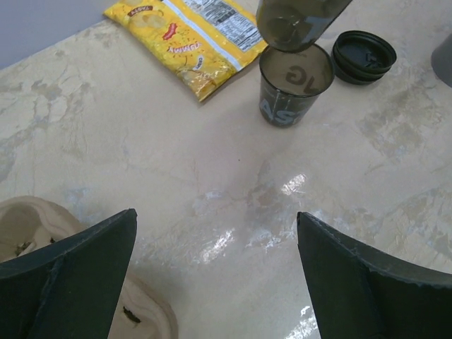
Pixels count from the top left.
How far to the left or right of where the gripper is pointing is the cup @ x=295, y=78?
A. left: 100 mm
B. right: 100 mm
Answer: B. right: 100 mm
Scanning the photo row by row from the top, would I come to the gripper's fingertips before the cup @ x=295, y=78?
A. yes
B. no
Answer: B. no
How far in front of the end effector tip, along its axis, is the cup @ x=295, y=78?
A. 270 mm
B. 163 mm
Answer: A. 270 mm
